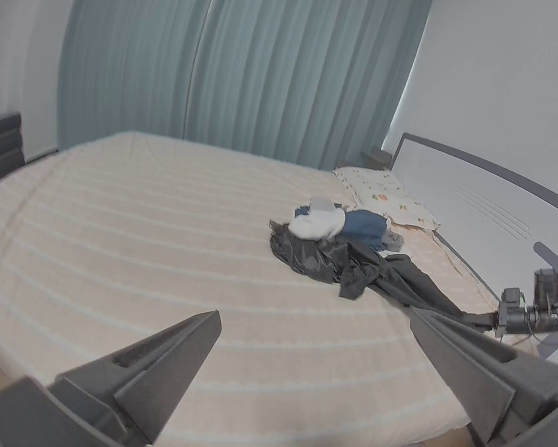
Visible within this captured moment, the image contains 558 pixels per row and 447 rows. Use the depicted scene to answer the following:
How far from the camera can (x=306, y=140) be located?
1.648 metres

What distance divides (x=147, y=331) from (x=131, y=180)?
0.650 m

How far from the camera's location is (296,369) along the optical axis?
1.028 ft

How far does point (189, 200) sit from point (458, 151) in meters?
1.241

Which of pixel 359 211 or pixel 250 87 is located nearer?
pixel 359 211

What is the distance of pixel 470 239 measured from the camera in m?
0.655

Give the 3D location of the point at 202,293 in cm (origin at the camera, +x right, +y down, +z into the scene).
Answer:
(-16.0, 14.3, 41.3)

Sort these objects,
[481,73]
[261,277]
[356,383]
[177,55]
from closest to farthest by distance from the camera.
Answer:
1. [356,383]
2. [261,277]
3. [481,73]
4. [177,55]

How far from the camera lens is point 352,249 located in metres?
0.564

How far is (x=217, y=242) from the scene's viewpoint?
558 millimetres

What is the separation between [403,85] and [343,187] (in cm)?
117.4

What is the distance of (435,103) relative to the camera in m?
0.965

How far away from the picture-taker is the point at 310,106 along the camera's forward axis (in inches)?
59.01

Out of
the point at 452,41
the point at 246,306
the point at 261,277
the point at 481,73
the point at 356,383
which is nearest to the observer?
the point at 356,383

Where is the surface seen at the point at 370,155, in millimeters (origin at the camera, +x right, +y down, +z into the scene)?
(786, -596, 1629)

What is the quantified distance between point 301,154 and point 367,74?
874 mm

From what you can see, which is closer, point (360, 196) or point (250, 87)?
point (360, 196)

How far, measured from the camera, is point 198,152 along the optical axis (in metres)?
1.200

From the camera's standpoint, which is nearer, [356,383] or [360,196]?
[356,383]

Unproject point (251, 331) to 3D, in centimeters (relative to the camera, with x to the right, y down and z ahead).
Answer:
(-5.5, 19.9, 36.4)

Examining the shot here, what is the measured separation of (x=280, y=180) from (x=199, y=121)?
1.053 meters

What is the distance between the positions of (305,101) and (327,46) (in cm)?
48.3

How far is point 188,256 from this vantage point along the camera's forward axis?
490 mm
